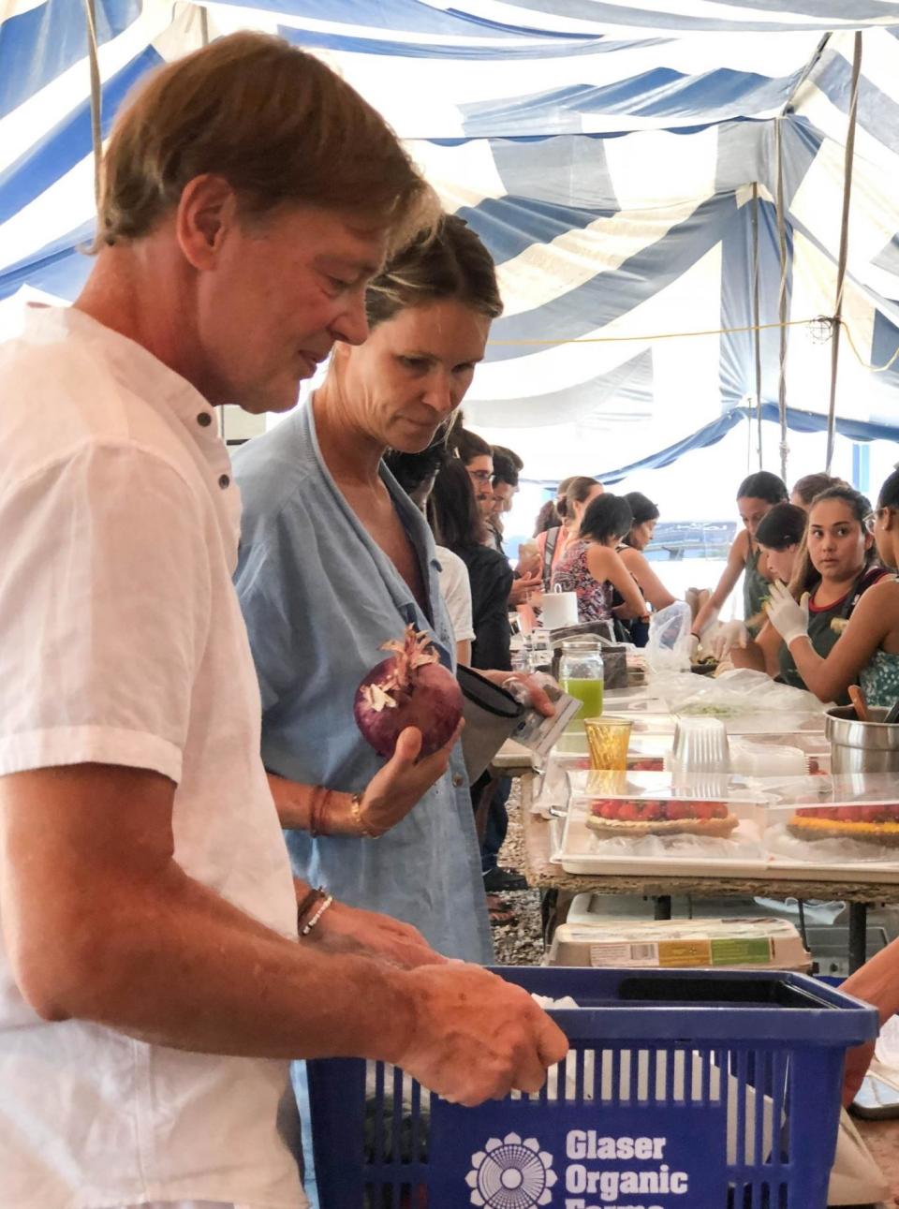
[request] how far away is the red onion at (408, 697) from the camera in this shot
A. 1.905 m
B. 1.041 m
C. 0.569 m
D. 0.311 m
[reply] A
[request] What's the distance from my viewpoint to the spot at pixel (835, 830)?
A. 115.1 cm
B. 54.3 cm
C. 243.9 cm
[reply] C
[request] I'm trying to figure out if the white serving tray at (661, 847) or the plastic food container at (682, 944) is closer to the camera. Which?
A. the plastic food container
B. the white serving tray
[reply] A
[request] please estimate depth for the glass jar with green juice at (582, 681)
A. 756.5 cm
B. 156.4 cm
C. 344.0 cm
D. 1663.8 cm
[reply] C
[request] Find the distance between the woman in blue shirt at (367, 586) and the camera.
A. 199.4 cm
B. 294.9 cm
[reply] A
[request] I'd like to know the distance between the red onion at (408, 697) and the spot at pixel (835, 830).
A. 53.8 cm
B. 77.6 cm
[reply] B
